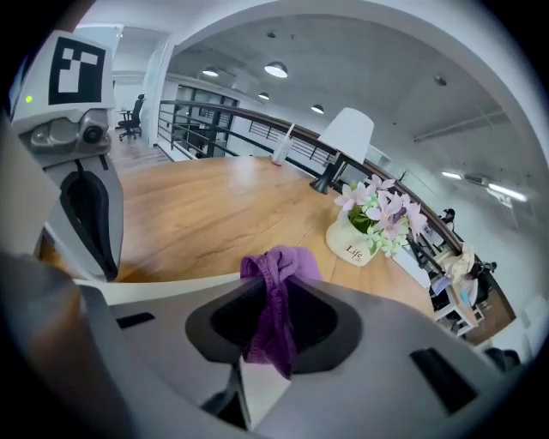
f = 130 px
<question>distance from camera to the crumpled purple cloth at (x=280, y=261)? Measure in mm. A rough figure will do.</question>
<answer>About 107 millimetres.</answer>
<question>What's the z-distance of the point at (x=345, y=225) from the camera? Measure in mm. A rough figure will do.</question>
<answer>About 261 millimetres.</answer>
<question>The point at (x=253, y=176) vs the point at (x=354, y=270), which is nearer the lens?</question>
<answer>The point at (x=354, y=270).</answer>
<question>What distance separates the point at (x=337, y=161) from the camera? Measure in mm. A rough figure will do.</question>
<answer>About 536 millimetres.</answer>
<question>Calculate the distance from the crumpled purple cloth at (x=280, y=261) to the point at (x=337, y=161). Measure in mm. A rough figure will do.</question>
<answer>About 584 millimetres.</answer>
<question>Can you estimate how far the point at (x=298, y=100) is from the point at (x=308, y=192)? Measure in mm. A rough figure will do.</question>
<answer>About 5660 millimetres.</answer>
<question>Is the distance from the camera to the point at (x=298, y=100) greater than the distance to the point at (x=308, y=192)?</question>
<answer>Yes.</answer>
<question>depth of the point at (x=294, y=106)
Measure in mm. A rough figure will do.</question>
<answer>About 4315 millimetres.</answer>
